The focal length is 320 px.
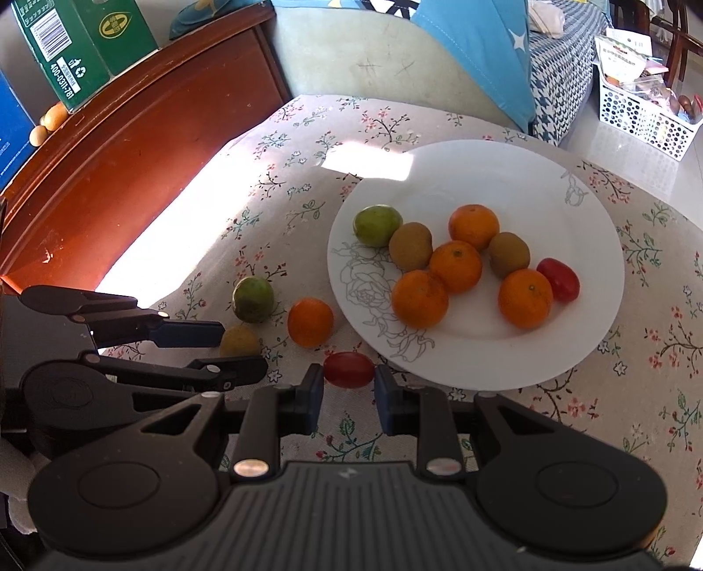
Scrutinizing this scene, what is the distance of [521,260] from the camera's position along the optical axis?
168 millimetres

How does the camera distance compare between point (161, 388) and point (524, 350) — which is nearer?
point (161, 388)

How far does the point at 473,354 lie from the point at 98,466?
16.8cm

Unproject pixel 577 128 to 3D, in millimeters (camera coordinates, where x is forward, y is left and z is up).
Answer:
(761, -749, 544)

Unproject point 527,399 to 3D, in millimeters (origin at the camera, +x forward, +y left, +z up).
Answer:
(153, -99, -57)

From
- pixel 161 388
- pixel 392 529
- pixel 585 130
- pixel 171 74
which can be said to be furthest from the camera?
pixel 585 130

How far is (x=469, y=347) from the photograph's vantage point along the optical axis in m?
0.167

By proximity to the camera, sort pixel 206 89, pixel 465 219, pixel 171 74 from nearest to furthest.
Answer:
pixel 465 219 < pixel 171 74 < pixel 206 89

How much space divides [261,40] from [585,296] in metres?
0.457

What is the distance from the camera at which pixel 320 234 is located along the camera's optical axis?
25.1 centimetres

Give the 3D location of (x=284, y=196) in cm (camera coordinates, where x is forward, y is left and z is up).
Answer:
(28.8, 5.7, 9.1)

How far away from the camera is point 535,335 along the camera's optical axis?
0.160 metres

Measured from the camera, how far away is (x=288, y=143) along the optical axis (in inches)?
13.26

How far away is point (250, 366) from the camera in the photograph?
0.579 feet

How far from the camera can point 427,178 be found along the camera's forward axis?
241mm

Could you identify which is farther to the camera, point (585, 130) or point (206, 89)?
point (585, 130)

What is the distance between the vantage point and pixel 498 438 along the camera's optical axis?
0.208 ft

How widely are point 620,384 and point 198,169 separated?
46.5 centimetres

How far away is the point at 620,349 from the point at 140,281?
1.334ft

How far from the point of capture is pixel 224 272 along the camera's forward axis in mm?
259

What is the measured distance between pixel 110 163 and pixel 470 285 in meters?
0.369

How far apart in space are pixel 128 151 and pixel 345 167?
24.5 cm

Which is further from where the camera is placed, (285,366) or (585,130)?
(585,130)
